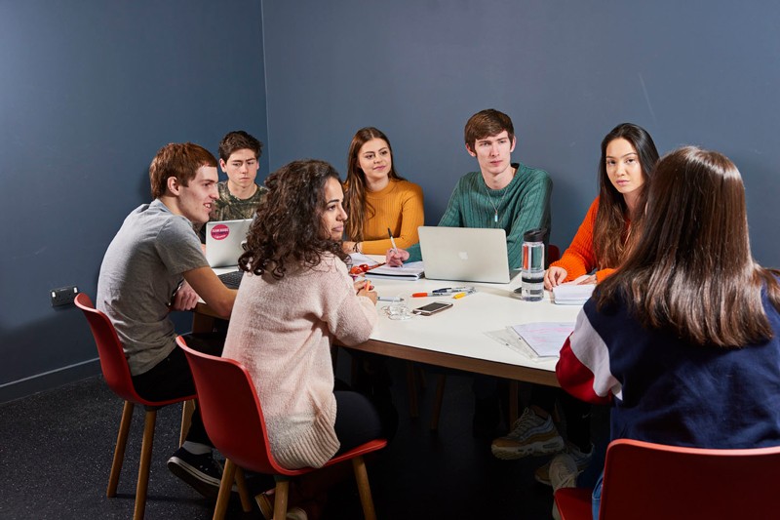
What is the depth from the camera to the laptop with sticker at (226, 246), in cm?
303.9
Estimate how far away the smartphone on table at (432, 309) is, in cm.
229.3
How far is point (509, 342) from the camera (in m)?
1.94
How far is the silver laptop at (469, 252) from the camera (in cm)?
263.9
